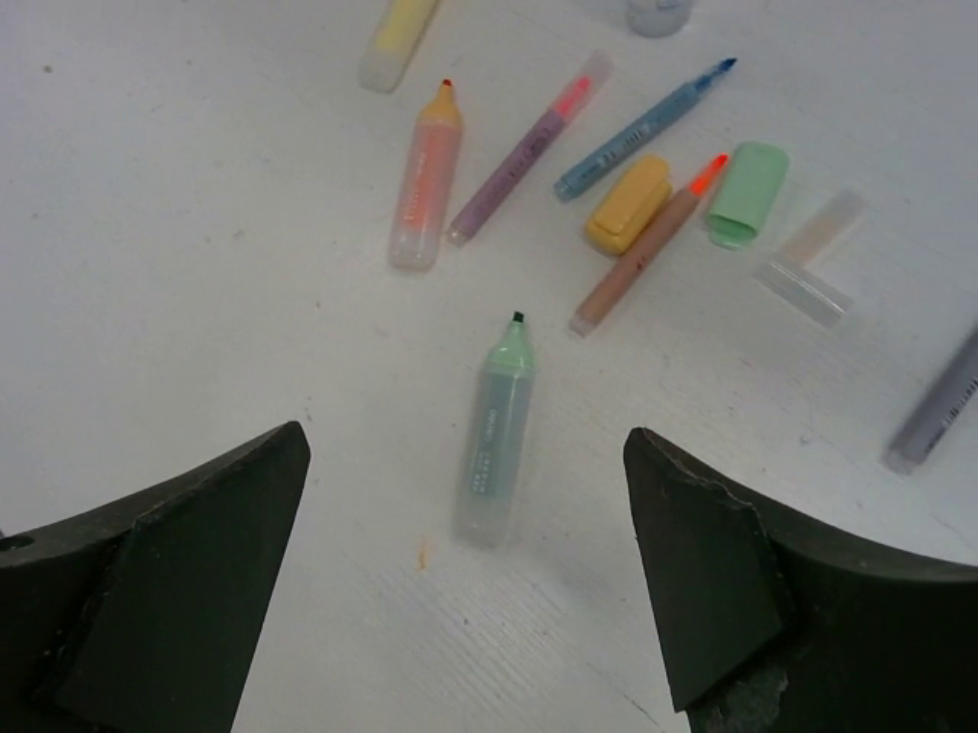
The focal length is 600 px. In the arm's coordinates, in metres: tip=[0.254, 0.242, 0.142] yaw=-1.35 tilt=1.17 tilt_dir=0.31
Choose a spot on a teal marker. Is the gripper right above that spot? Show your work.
Teal marker: at (486, 492)
Going straight down, the gripper lands at: (532, 485)
Offset right in the image ≈ -0.018 m
Offset up in the image ≈ -0.003 m
Image right, in the arm's axes = (cos(yaw), sin(yaw)) = (cos(-1.35), sin(-1.35)) = (0.219, -0.976)
Image up, in the arm's axes = (-sin(yaw), cos(yaw)) = (0.976, 0.219)
Move = offset right · image right + offset up · image up = -0.018 · (0.219, -0.976) + (-0.003) · (0.976, 0.219) = (-0.007, 0.017) m
Goal = tip + move = (0.254, 0.242) + (-0.007, 0.017) = (0.247, 0.259) m
Distance to move = √((-0.007)² + 0.017²) = 0.018 m
Lined up (within 0.02 m)? 0.018 < 0.02, so yes
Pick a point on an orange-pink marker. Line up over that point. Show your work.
Orange-pink marker: at (419, 220)
Going straight down, the gripper lands at: (532, 485)
Offset right in the image ≈ -0.050 m
Offset up in the image ≈ 0.127 m
Image right, in the arm's axes = (cos(yaw), sin(yaw)) = (cos(-1.35), sin(-1.35)) = (0.219, -0.976)
Image up, in the arm's axes = (-sin(yaw), cos(yaw)) = (0.976, 0.219)
Move = offset right · image right + offset up · image up = -0.050 · (0.219, -0.976) + 0.127 · (0.976, 0.219) = (0.113, 0.077) m
Goal = tip + move = (0.254, 0.242) + (0.113, 0.077) = (0.367, 0.319) m
Distance to move = √(0.113² + 0.077²) = 0.137 m
Lined up before the move (within 0.02 m)? 0.137 ≥ 0.02, so no
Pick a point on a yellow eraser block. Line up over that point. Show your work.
Yellow eraser block: at (644, 190)
Going straight down, the gripper lands at: (532, 485)
Offset right in the image ≈ 0.055 m
Offset up in the image ≈ 0.128 m
Image right, in the arm's axes = (cos(yaw), sin(yaw)) = (cos(-1.35), sin(-1.35)) = (0.219, -0.976)
Image up, in the arm's axes = (-sin(yaw), cos(yaw)) = (0.976, 0.219)
Move = offset right · image right + offset up · image up = 0.055 · (0.219, -0.976) + 0.128 · (0.976, 0.219) = (0.137, -0.026) m
Goal = tip + move = (0.254, 0.242) + (0.137, -0.026) = (0.391, 0.216) m
Distance to move = √(0.137² + (-0.026)²) = 0.139 m
Lined up before the move (within 0.02 m)? 0.139 ≥ 0.02, so no
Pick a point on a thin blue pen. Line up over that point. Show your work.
Thin blue pen: at (613, 153)
Going straight down, the gripper lands at: (532, 485)
Offset right in the image ≈ 0.044 m
Offset up in the image ≈ 0.153 m
Image right, in the arm's axes = (cos(yaw), sin(yaw)) = (cos(-1.35), sin(-1.35)) = (0.219, -0.976)
Image up, in the arm's axes = (-sin(yaw), cos(yaw)) = (0.976, 0.219)
Move = offset right · image right + offset up · image up = 0.044 · (0.219, -0.976) + 0.153 · (0.976, 0.219) = (0.159, -0.009) m
Goal = tip + move = (0.254, 0.242) + (0.159, -0.009) = (0.413, 0.233) m
Distance to move = √(0.159² + (-0.009)²) = 0.159 m
Lined up before the move (within 0.02 m)? 0.159 ≥ 0.02, so no
